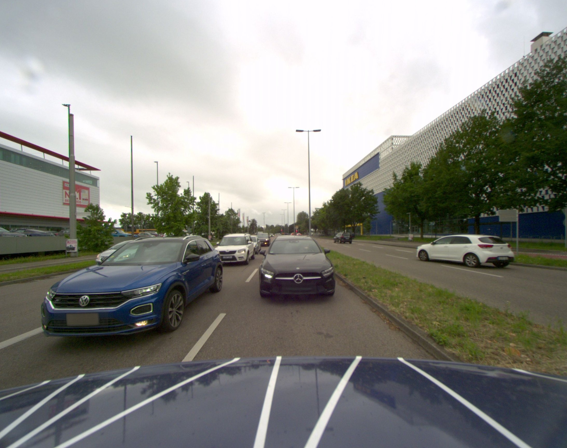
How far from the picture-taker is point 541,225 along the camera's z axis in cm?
3565

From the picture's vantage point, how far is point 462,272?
9.60m

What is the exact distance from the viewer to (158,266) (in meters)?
5.36

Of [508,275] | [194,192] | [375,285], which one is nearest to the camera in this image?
[375,285]

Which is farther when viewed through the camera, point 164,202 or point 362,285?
point 164,202

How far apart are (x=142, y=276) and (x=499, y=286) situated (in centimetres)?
935

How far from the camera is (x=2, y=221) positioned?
201 ft

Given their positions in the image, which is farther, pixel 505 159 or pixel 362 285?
pixel 505 159

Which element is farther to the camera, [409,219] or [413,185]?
[409,219]

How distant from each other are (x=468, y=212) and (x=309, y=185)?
20780 mm

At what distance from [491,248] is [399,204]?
35.8 m

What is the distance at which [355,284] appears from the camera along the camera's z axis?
655 centimetres

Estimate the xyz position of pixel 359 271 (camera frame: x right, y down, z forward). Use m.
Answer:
(2.85, 1.82, 8.96)

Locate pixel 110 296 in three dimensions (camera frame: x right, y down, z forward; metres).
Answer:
(-2.37, 0.99, 3.13)

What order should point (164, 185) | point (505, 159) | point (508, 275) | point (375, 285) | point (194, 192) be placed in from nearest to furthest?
1. point (375, 285)
2. point (508, 275)
3. point (505, 159)
4. point (164, 185)
5. point (194, 192)

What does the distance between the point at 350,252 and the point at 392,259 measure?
17.0ft

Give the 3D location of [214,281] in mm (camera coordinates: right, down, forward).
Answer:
(-1803, 1512, 6008)

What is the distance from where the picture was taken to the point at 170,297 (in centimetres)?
370

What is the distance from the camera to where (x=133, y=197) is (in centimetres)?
2336

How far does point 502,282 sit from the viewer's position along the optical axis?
7.62 m

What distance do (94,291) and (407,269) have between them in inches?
421

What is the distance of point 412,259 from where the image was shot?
49.1ft

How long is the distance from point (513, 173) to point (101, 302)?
29317mm
